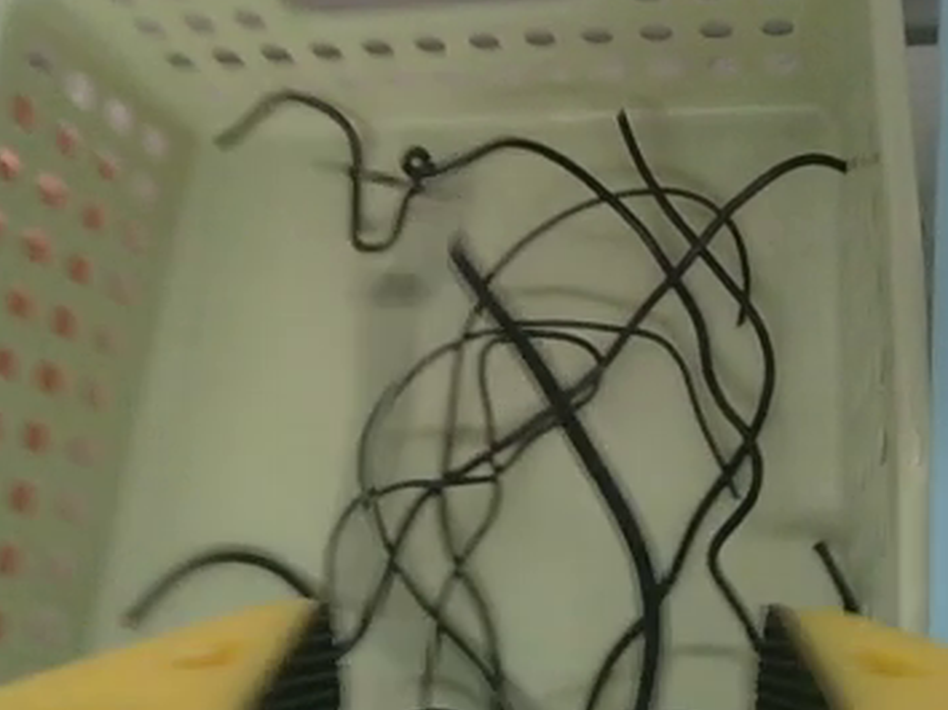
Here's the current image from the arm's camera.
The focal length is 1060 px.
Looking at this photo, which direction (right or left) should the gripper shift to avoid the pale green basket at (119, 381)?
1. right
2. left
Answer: 1
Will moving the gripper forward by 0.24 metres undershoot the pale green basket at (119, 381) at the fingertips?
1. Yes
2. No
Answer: 2
